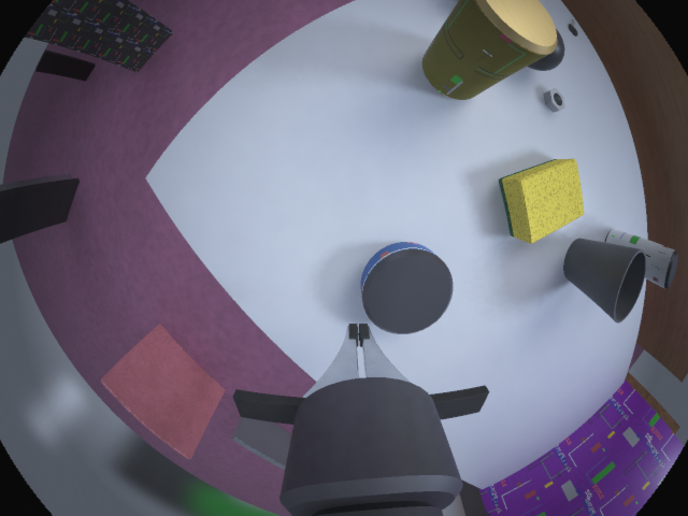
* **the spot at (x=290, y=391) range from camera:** 1.36 m
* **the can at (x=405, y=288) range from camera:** 0.20 m
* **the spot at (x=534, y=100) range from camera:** 0.17 m
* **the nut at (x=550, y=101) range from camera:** 0.16 m
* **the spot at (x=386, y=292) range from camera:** 0.20 m
